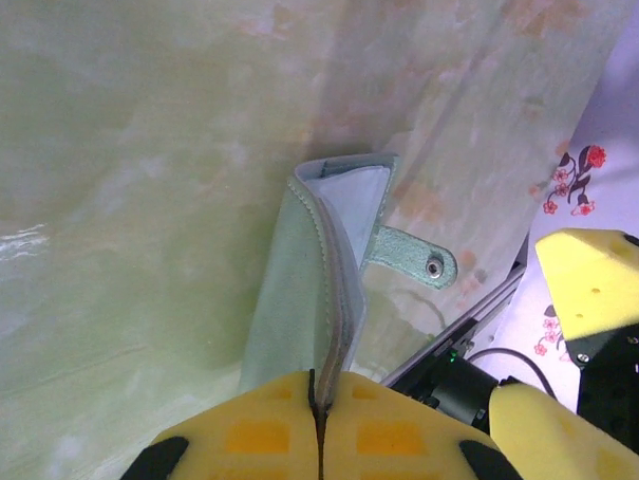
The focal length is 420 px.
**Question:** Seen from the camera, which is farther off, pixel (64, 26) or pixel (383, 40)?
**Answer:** pixel (383, 40)

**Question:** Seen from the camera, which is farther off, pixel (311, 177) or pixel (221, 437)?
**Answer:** pixel (311, 177)

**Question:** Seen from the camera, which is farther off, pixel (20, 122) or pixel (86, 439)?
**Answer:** pixel (86, 439)

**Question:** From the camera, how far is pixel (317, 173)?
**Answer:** roughly 15.8 cm

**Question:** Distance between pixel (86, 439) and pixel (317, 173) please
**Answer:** roughly 12.2 cm

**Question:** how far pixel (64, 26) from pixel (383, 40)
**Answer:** roughly 11.6 cm

